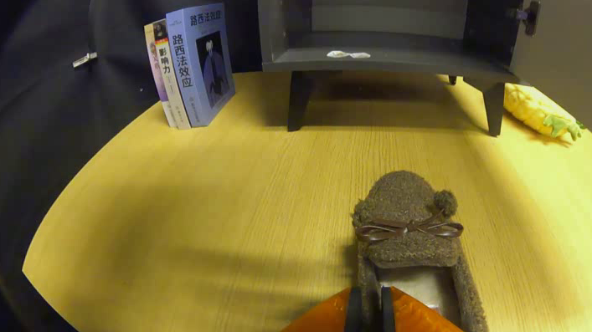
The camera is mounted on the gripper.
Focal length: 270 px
**Question:** Camera-to-wooden table @ 210,216 range? Answer in a sentence.
**Answer:** The camera sees the wooden table @ 210,216 at a depth of 280 mm.

**Question:** Camera-to-dark knob @ 528,17 range? Answer in a sentence.
**Answer:** The camera sees the dark knob @ 528,17 at a depth of 185 mm.

**Question:** Camera-to-spot at pixel 394,22 range? Answer in a sentence.
**Answer:** The camera sees the spot at pixel 394,22 at a depth of 467 mm.

**Question:** Camera-to-small white scrap @ 342,54 range? Answer in a sentence.
**Answer:** The camera sees the small white scrap @ 342,54 at a depth of 321 mm.

